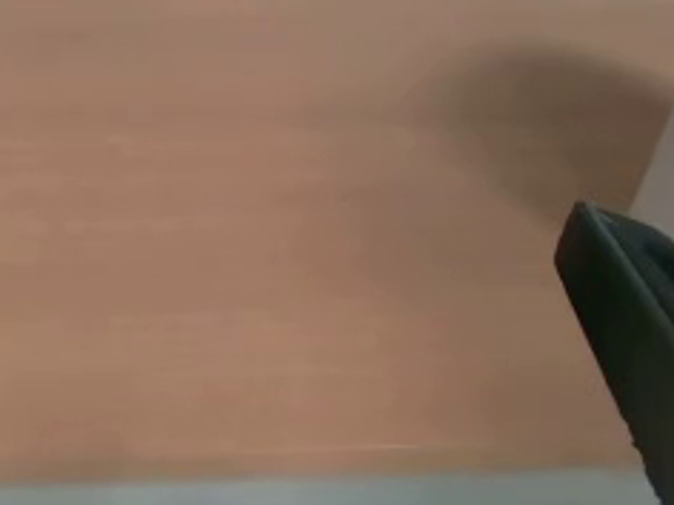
Give me the depth of the point at x=432, y=18. (Unit: inches) Return JSON. Answer: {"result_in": 27.2}
I want to know how far the point at x=84, y=146 is from the camera. (Unit: inches) Return JSON. Answer: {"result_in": 20.3}
Quick one: depth of the point at x=338, y=184 in inches? Return JSON. Answer: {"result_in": 20.2}
Which is farther from the spot the photo was taken from, the point at x=255, y=326 or the point at x=615, y=184? Return JSON. Answer: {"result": "point at x=615, y=184"}
How far is the point at x=381, y=403 from me, looking through this camera in inches? Return JSON. Answer: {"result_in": 15.5}
For this image, determine the depth of the point at x=352, y=215. (Unit: inches) Return JSON. Answer: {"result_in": 19.5}
How far apart, point to point, are the point at x=255, y=326 and the point at x=381, y=403 in inches? Return JSON. Answer: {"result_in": 2.6}
How much is the distance from the point at x=338, y=184 to the point at x=352, y=215 in inches? Return JSON. Answer: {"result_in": 1.1}
